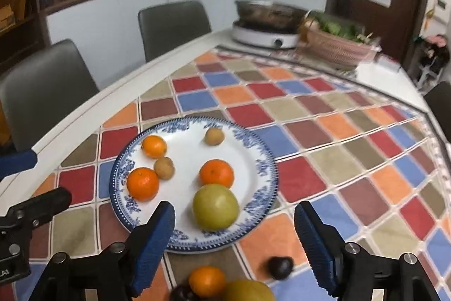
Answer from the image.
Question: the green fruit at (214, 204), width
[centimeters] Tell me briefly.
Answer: Just about 4.4 centimeters.

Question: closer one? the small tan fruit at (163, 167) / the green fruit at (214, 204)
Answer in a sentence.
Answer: It's the green fruit.

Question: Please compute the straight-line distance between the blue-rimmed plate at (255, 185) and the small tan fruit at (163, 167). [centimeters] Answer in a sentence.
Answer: My estimate is 11.3 centimeters.

